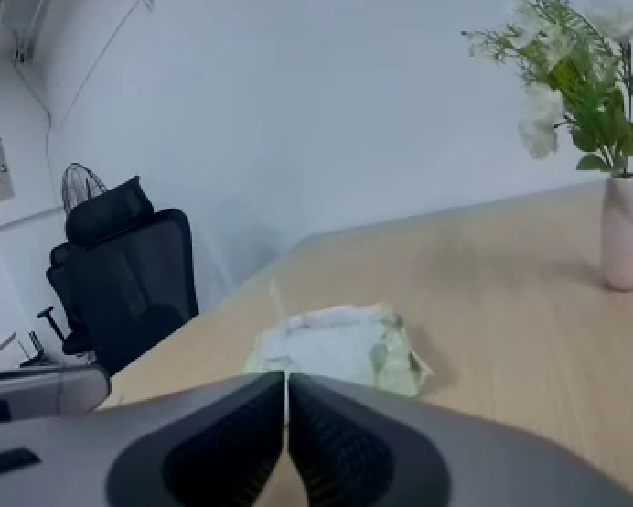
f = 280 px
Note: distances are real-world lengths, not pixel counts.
The distance of the spot at 322,297 from the spot at 379,255 is about 18 cm.
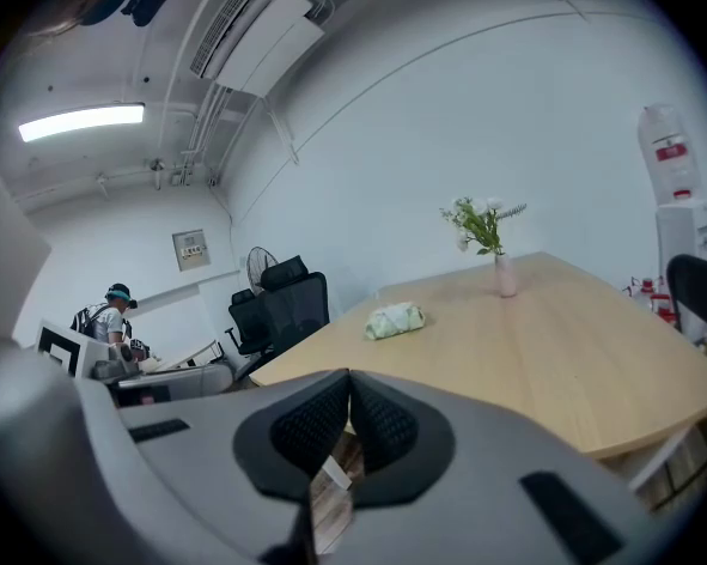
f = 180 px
The distance of the pack located at 395,322 from the spot at 420,275 is about 73 cm.
